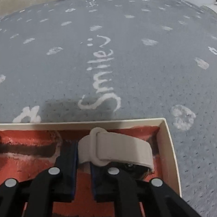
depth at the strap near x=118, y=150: 89 millimetres.
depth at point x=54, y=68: 252 millimetres.
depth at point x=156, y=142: 154 millimetres.
